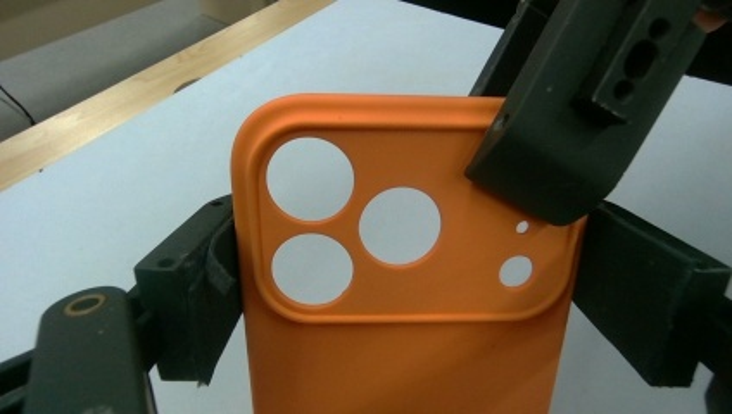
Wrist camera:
1. Which is the closer of the two, the spot at pixel (266, 330) or the spot at pixel (693, 288)? Reply in plain English.
The spot at pixel (693, 288) is closer.
2. Of the spot at pixel (216, 30) and the spot at pixel (504, 297), which sits deeper in the scene? Reply in plain English.
The spot at pixel (216, 30) lies farther out.
3. Depth-wise, the spot at pixel (9, 181) or the spot at pixel (163, 280): which comes first? Reply in plain English.
The spot at pixel (163, 280) is in front.
4. depth from camera for the spot at pixel (40, 40)
(in centimetres) Reply in plain English.
Maybe 117.5 cm.
